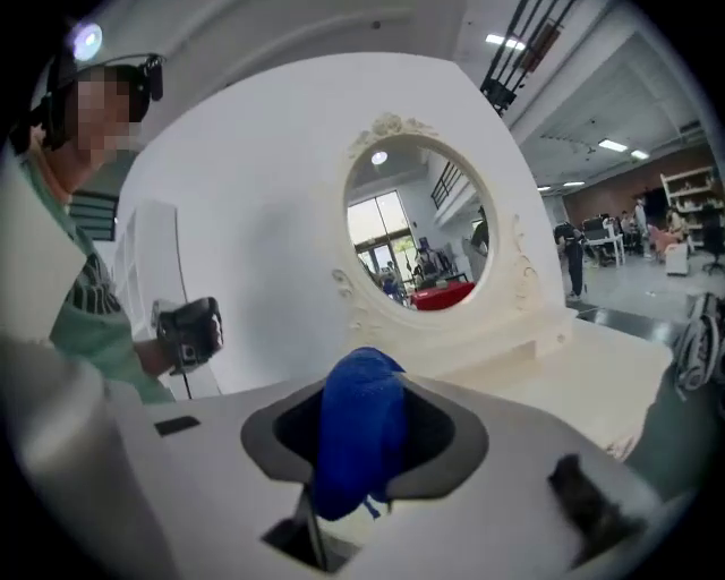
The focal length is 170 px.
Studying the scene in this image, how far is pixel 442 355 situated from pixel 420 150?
67.5cm

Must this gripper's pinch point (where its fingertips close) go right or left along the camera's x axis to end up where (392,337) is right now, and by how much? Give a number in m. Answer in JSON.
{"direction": "right", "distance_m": 0.092}

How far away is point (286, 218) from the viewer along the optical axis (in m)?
0.566

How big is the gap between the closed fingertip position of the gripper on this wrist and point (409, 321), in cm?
40.2

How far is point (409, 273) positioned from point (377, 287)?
0.462 feet

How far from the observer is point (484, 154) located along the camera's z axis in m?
0.413

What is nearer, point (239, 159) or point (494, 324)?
point (494, 324)

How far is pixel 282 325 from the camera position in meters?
0.598

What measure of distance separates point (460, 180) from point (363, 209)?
350 millimetres

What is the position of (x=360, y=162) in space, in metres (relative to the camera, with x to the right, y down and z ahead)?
(-0.011, -0.407, 0.482)

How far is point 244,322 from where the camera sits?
618 millimetres

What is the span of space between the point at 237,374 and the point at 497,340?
1.047 meters

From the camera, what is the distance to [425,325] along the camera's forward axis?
47.8cm

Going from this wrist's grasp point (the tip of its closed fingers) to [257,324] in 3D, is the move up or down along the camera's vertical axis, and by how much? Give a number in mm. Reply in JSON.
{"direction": "down", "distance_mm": 92}

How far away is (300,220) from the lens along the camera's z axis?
0.560 meters

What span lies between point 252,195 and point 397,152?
1.900 ft

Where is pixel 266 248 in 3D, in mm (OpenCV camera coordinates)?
(-365, -148, 583)

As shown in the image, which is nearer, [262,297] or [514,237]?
[514,237]

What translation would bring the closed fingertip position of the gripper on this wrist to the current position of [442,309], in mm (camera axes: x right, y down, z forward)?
(248, 14, 394)

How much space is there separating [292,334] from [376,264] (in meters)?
0.396

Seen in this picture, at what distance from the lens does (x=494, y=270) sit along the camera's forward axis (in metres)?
0.450

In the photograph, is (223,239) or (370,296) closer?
(370,296)

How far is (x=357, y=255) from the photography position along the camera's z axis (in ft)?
1.696

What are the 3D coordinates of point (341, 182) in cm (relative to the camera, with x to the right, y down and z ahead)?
(-7.0, -32.2, 47.5)

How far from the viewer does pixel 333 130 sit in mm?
514
